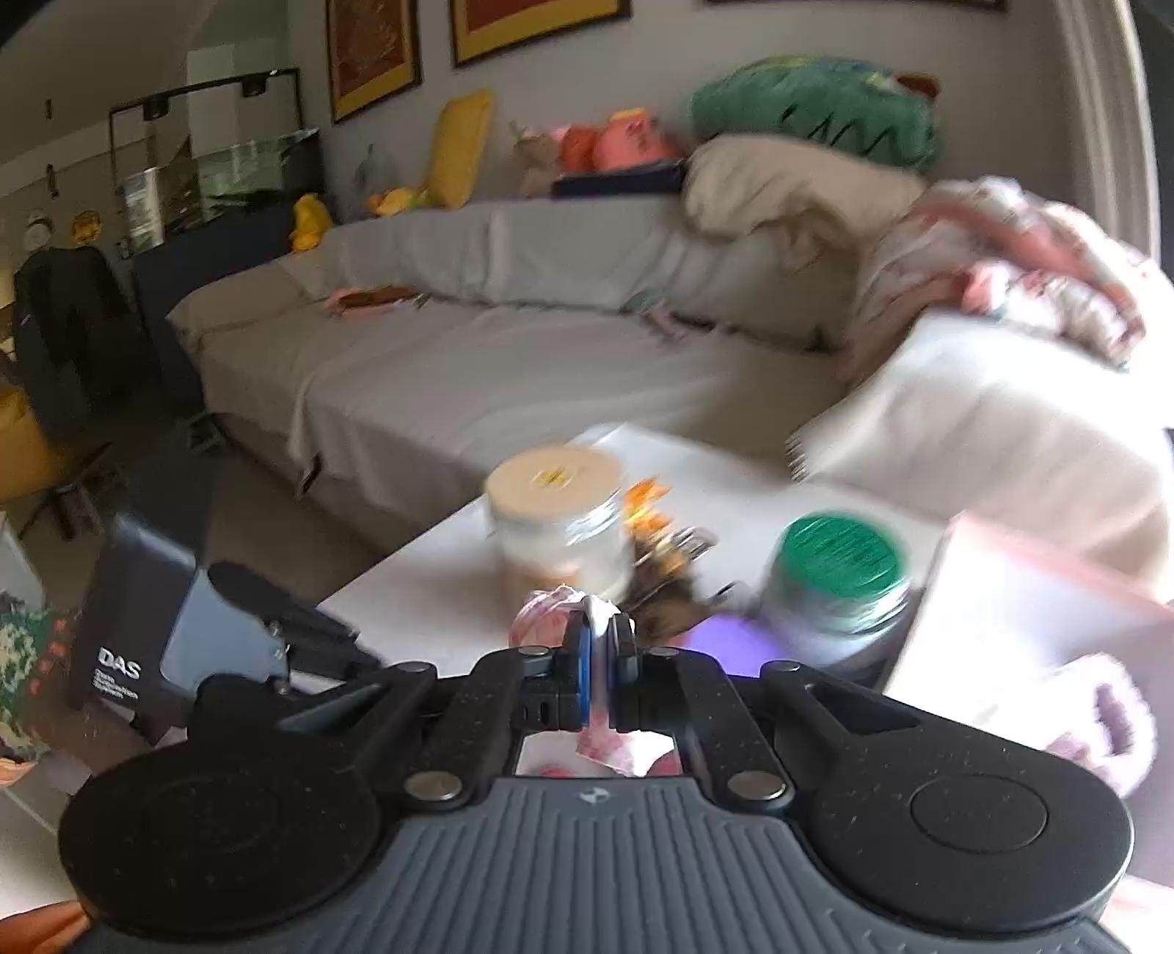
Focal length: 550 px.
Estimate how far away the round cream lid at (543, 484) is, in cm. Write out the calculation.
Physical span ≈ 7.1 cm
Edge pixels: (486, 488), (621, 479)
Span in the image = √((621 - 486)² + (488 - 479)²) = 135 px
Distance = focal length × physical span / span in the image = 550 × 7.1 / 135 = 28.9 cm
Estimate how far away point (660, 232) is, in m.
1.03
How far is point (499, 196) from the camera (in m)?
1.41
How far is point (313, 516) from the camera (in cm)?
138.5
